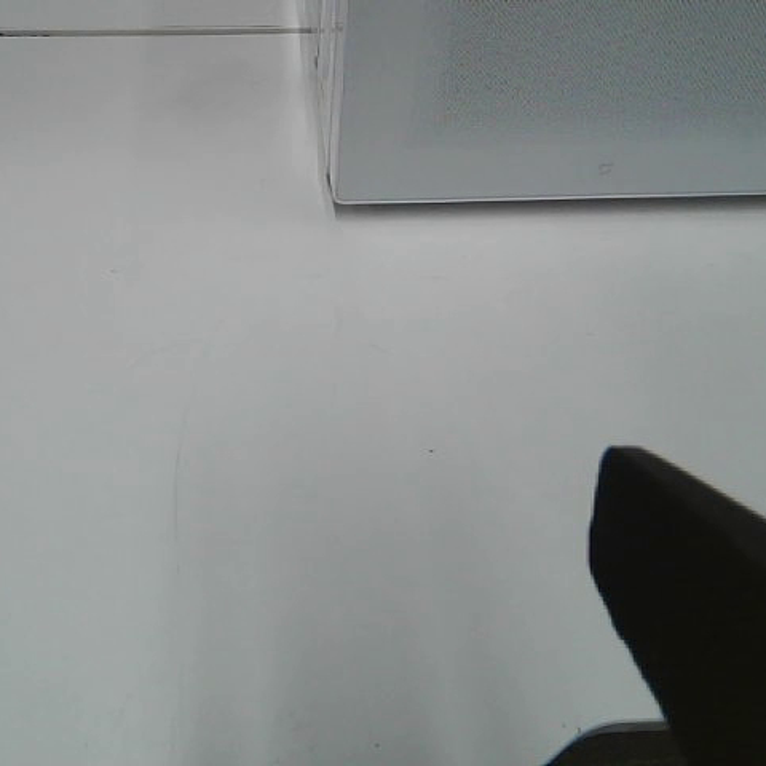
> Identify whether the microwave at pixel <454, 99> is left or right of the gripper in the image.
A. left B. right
B
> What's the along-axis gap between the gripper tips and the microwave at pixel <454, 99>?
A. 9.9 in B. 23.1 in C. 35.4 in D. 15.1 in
D
